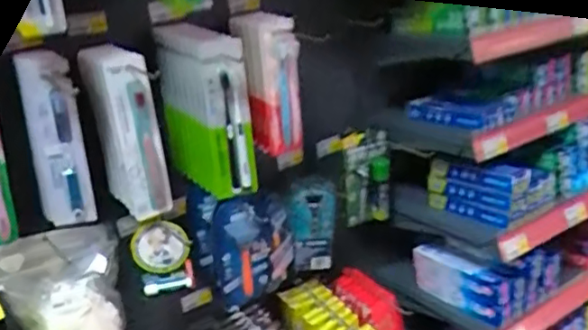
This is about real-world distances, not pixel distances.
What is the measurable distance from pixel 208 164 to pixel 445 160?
0.465 metres

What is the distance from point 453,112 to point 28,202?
762mm

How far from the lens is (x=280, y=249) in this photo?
1.176m

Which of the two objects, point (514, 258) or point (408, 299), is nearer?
point (514, 258)

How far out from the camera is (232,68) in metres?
0.903

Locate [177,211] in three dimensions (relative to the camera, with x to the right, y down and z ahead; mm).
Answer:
(-215, 85, 1124)

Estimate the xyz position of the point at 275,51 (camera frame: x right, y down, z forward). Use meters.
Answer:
(-0.032, -0.197, 1.064)

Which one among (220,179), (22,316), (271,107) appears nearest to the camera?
(22,316)

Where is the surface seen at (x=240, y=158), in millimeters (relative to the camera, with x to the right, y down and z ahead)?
(-84, -11, 954)

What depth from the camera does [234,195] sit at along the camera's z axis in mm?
969

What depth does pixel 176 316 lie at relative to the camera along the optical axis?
1203 millimetres

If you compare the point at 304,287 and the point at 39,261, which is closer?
the point at 39,261

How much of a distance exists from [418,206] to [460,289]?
0.206 m

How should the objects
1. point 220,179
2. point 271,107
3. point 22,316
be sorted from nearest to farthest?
point 22,316 → point 220,179 → point 271,107

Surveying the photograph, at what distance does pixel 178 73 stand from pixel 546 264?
75.3 cm

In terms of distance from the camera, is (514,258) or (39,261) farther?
(514,258)

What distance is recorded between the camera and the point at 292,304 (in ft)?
4.090

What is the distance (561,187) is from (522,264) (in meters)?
0.228

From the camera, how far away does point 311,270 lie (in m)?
1.260

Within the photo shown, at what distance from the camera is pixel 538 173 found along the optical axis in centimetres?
115.9

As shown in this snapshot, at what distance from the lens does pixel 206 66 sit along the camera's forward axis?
0.891 metres

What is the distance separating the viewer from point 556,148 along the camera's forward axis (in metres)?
1.139

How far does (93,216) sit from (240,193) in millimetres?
225
